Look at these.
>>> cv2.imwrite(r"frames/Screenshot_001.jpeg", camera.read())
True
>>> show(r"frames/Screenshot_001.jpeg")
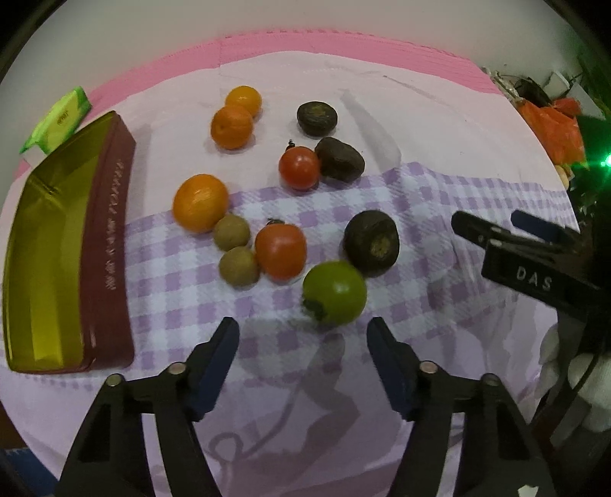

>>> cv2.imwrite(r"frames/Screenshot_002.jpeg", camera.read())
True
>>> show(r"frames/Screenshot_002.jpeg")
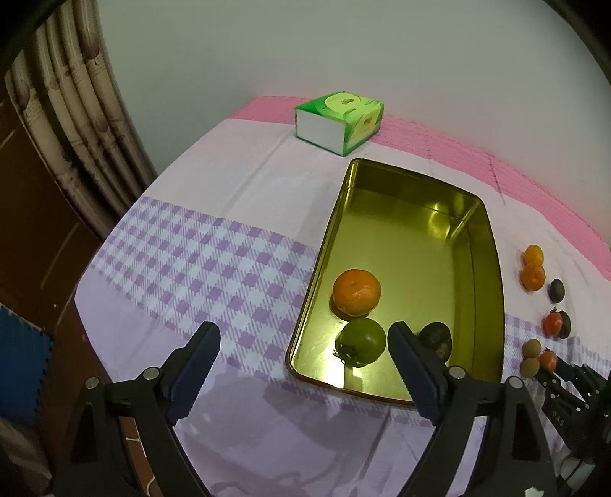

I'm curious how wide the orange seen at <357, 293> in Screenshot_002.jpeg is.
3.9 centimeters
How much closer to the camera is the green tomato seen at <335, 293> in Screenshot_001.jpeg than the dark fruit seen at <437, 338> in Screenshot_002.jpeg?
4.2 centimeters
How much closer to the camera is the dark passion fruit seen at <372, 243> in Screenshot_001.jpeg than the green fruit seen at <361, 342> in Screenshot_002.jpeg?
2.4 centimeters
